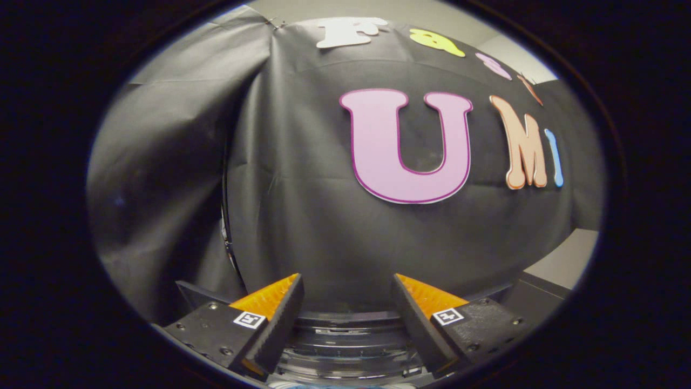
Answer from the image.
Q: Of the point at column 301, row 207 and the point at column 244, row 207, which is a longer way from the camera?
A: point at column 301, row 207
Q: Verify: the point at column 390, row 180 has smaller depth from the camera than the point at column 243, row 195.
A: no
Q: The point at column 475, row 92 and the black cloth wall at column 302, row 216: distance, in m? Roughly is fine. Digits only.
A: 0.59
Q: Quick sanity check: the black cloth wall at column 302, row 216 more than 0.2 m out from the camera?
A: yes
